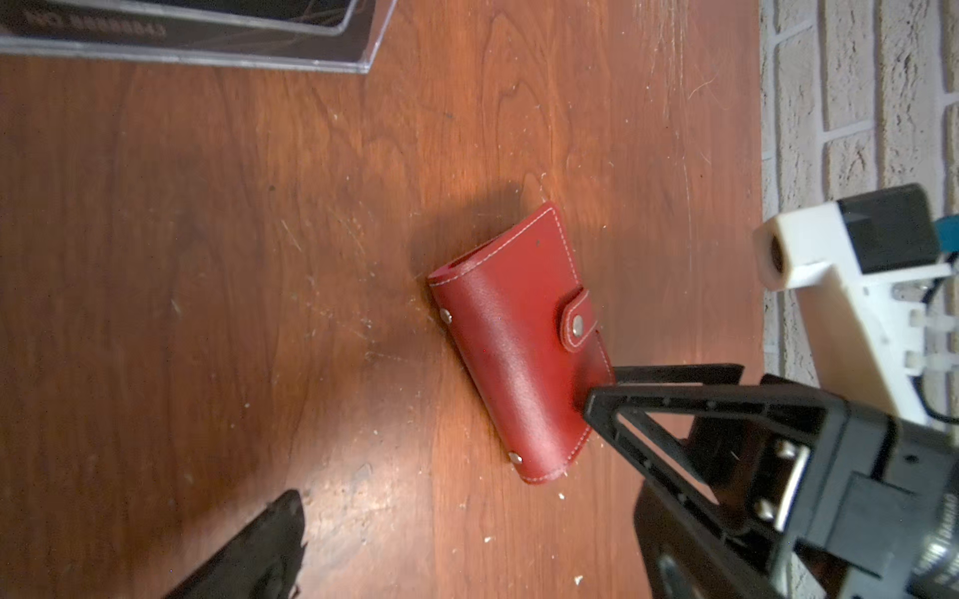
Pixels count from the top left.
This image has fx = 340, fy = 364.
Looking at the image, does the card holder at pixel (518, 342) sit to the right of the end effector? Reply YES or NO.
YES
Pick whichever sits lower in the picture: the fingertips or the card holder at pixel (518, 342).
the fingertips
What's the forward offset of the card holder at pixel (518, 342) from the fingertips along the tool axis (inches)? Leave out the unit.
2.3
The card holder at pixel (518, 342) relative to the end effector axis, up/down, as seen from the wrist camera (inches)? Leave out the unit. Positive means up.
+0.5
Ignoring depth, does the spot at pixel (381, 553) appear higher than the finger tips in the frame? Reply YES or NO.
NO
